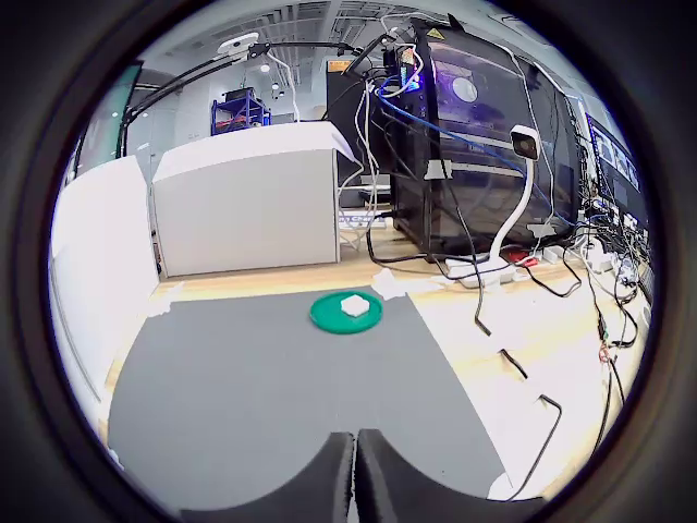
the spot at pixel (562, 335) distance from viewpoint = 11.1 in.
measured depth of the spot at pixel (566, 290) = 15.0 in.
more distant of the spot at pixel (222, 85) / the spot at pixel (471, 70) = The spot at pixel (222, 85).
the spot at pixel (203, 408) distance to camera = 8.7 in.
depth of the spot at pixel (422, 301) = 15.6 in.
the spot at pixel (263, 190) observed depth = 17.7 in.
